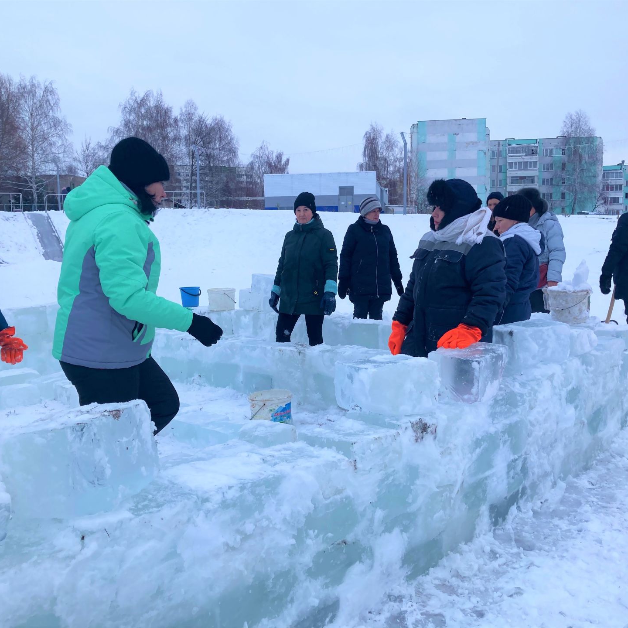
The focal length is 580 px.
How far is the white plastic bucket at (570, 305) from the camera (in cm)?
422.3
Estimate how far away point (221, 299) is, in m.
6.027
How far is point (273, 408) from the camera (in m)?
3.719
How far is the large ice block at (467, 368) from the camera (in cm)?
256.1
